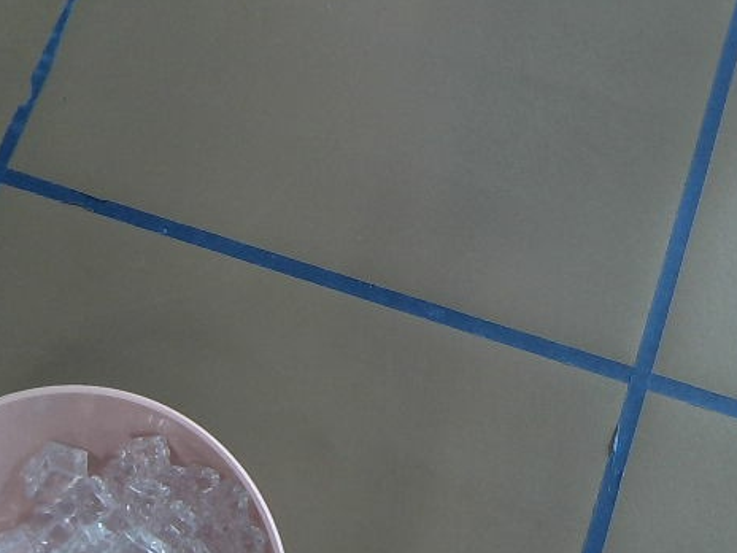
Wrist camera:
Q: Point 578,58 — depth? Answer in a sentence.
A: The depth of point 578,58 is 45.5 centimetres.
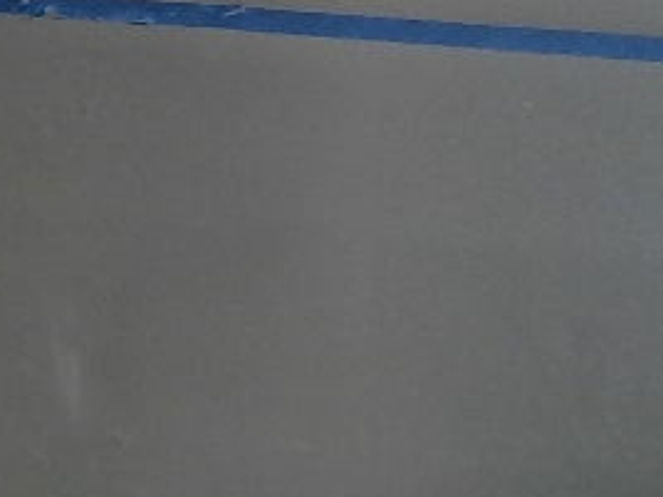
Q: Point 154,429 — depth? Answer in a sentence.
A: The depth of point 154,429 is 42.2 centimetres.
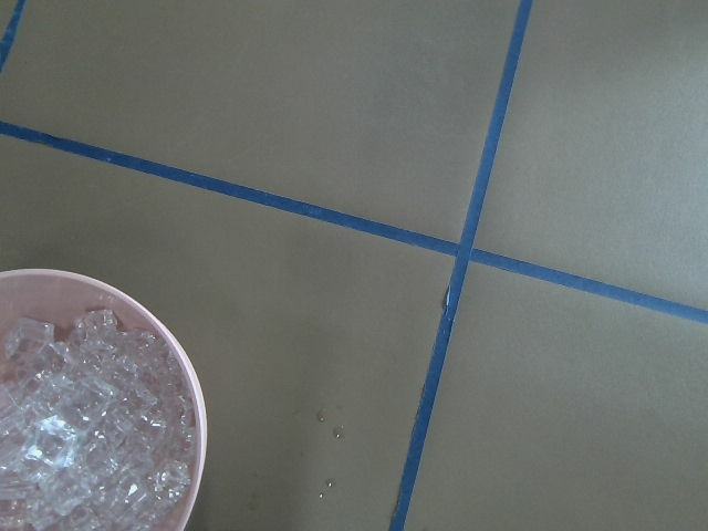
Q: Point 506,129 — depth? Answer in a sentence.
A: The depth of point 506,129 is 41.5 centimetres.
